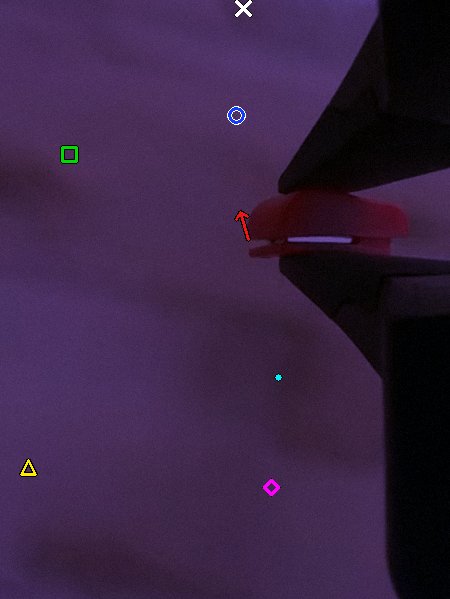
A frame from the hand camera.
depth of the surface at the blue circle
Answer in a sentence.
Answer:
It's about 5.3 inches away.
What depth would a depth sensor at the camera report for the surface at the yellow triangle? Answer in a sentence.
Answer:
I'd estimate 4.9 inches.
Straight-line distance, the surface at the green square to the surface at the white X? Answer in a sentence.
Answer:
It's about 3.2 inches.
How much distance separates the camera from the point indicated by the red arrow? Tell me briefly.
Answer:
Looks like 5.3 inches.
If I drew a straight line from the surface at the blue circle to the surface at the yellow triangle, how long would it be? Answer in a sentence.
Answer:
The distance is about 5.1 inches.
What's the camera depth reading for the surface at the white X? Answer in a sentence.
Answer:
It's roughly 5.4 inches from the lens.
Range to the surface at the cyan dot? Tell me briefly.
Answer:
Somewhere near 5.2 inches.
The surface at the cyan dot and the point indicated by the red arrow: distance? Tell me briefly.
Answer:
Just about 2.2 inches.
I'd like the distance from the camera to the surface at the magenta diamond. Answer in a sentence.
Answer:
It's about 5.2 inches away.
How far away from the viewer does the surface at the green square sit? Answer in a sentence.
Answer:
The surface at the green square sits about 5.1 inches away.
